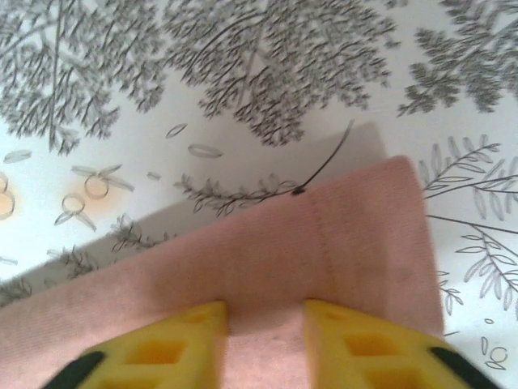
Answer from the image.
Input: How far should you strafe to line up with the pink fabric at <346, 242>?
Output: About 0.022 m to the right, I think.
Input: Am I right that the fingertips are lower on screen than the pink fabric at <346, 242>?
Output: Yes.
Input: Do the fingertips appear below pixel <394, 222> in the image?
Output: Yes.
